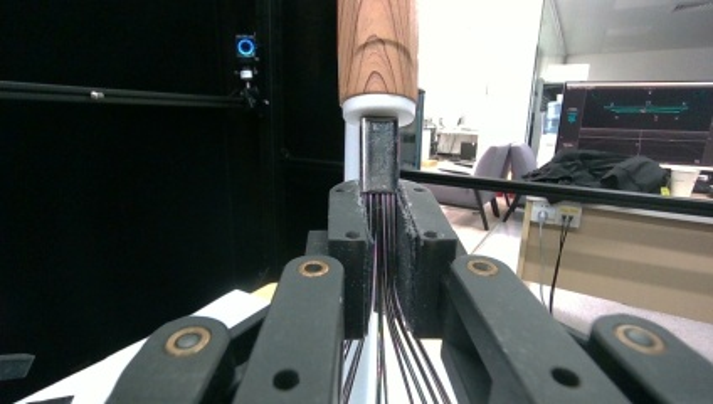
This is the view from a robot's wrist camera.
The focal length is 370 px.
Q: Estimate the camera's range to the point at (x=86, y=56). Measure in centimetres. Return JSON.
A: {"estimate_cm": 102.0}
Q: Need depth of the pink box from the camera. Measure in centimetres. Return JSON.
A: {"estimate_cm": null}
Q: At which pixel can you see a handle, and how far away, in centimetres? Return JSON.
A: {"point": [377, 46], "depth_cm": 10.0}
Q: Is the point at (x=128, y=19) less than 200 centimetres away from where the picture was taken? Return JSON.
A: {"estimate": true}
